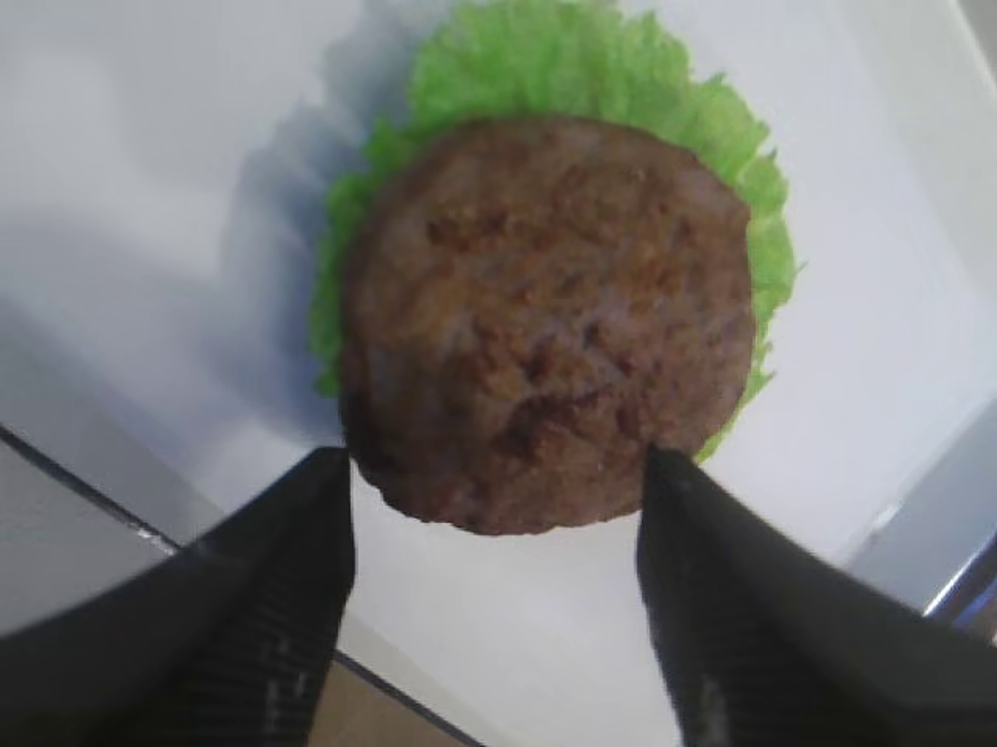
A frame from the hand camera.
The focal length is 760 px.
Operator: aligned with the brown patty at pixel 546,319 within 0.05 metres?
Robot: Yep
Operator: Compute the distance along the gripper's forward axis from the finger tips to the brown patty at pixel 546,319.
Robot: Approximately 0.033 metres
